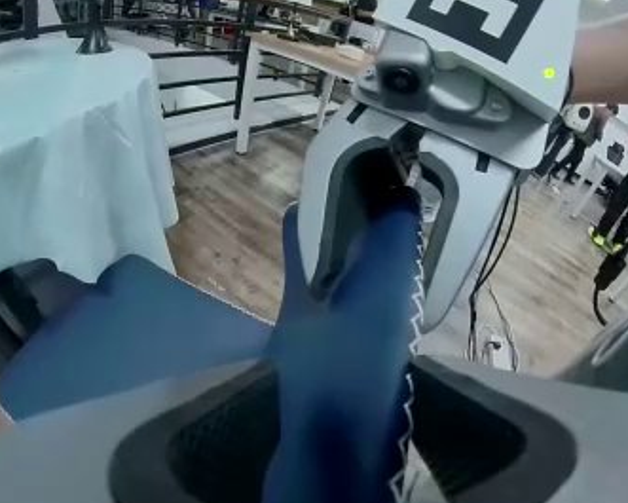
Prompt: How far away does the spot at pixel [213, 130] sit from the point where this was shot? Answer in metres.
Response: 1.80 metres.

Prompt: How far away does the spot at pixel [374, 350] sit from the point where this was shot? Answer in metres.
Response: 0.12 metres.

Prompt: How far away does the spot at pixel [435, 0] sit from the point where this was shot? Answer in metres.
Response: 0.09 metres.

